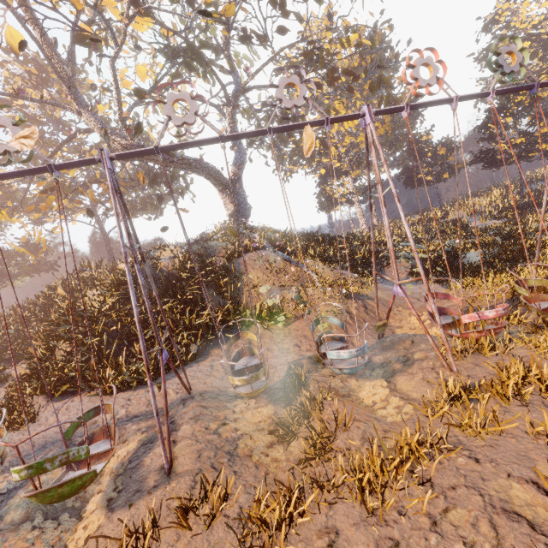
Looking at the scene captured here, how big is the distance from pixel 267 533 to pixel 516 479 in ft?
10.4

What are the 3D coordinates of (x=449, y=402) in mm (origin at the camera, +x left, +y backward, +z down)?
(-3299, -5137, 2400)

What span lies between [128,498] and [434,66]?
11368 millimetres

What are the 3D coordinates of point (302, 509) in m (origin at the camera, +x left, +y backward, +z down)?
(-0.40, -3.79, 3.25)

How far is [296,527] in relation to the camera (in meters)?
3.50

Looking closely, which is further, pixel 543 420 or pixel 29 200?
pixel 29 200

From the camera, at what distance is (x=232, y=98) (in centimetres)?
2155

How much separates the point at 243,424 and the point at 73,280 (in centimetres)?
1878

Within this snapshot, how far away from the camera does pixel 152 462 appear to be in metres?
5.50

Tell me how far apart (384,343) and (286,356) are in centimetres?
325

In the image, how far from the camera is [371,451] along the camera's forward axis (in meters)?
4.36

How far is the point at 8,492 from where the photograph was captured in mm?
5957

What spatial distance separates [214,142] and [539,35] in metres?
59.9

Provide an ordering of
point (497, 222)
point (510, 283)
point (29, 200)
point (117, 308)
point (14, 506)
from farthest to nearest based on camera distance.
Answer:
point (29, 200) > point (497, 222) > point (117, 308) > point (510, 283) > point (14, 506)

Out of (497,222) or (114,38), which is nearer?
(114,38)

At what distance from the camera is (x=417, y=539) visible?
3.06 m

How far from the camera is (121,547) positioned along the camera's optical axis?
12.2ft

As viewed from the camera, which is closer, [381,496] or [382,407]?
[381,496]

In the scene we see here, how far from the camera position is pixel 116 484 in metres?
5.43

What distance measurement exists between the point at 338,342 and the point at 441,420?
11.7 feet

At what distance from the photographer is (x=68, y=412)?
333 inches

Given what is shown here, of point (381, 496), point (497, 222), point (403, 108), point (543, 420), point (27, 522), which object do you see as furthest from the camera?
point (497, 222)

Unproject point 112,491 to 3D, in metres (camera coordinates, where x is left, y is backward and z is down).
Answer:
(3.10, -5.26, 4.18)
